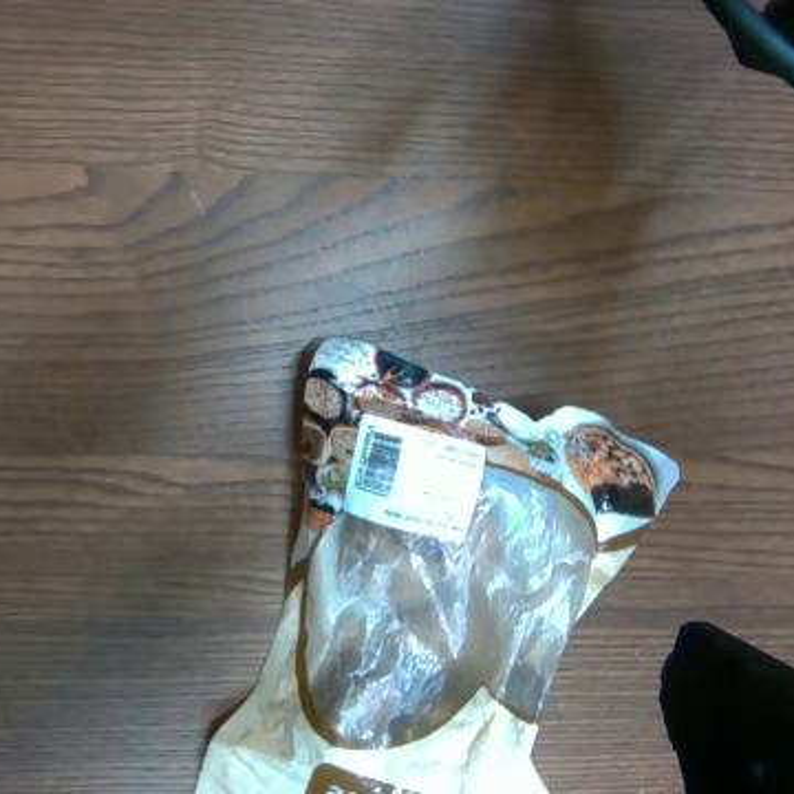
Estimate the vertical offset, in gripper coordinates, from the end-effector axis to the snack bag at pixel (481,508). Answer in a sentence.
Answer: The up/down move of the end effector in its own frame that lines it up with the snack bag at pixel (481,508) is 8.4 centimetres down.
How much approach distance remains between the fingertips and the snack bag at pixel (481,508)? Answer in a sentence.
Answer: Depth-wise, along the approach, the snack bag lies in front of the fingers by 15.5 centimetres.
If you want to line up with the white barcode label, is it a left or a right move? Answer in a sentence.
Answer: Aligning the TCP with the white barcode label requires a shift to the right.
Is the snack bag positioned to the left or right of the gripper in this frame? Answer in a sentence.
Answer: From the hand's current position, the snack bag is to the right.
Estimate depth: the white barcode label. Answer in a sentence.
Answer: Judging by eye, the white barcode label is 27.1 centimetres from the camera.
